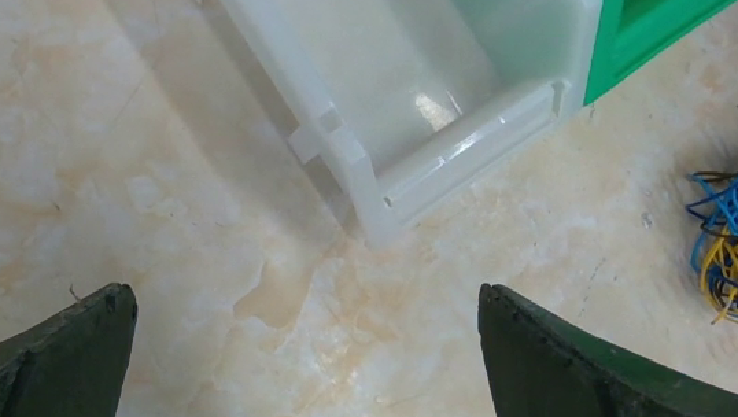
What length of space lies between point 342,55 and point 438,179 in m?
0.08

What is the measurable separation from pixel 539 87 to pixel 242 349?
0.594 ft

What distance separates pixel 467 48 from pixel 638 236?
0.14 m

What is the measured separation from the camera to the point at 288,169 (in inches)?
11.22

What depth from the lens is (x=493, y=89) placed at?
306 millimetres

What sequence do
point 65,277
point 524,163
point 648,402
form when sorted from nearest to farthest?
point 648,402 → point 65,277 → point 524,163

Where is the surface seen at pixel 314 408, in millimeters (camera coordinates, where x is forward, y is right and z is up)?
(286, -27, -97)

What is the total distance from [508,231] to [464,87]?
76 mm

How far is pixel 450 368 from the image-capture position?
0.30 metres

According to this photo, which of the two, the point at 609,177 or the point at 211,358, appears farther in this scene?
the point at 609,177

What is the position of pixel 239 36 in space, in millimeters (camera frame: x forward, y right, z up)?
(281, -63, 83)

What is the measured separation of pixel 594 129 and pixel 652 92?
0.128 feet

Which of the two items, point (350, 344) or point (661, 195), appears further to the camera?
point (661, 195)

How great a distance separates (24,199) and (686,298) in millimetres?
341

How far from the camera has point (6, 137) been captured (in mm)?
254

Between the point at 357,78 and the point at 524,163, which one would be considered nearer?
the point at 357,78

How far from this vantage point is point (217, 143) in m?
0.28

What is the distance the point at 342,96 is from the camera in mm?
290

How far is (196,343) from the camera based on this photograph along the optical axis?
27.3cm

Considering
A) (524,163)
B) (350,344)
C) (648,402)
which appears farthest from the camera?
(524,163)

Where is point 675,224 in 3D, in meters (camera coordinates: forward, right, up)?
(0.334, 0.162, -0.009)

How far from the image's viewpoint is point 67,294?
25.9cm

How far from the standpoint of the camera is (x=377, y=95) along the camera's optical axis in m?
0.29
